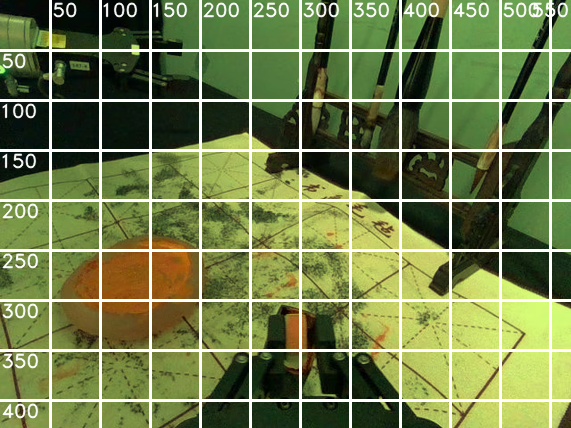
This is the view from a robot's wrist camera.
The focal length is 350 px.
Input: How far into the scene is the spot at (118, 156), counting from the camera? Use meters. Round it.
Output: ~0.45 m.
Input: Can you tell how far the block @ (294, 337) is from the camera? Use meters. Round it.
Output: ~0.15 m.
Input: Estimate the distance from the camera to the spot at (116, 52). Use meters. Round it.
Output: ~0.37 m.
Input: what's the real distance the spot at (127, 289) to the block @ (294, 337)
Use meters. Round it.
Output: ~0.14 m.
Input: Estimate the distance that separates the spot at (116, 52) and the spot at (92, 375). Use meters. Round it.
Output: ~0.32 m.
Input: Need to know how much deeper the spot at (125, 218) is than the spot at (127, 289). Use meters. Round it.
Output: ~0.10 m.
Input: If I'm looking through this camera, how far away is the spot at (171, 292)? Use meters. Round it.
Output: ~0.24 m.
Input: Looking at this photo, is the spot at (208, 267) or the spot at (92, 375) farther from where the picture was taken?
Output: The spot at (208, 267).
